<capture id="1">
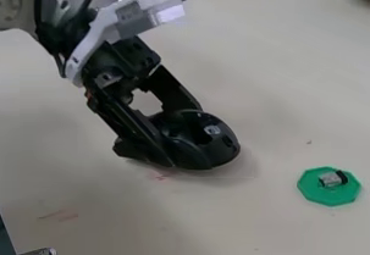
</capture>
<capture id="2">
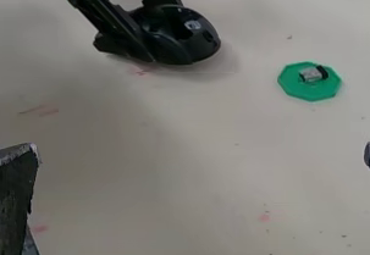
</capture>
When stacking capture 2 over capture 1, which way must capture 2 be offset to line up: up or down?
down
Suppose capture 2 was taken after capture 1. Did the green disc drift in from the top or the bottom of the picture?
the bottom
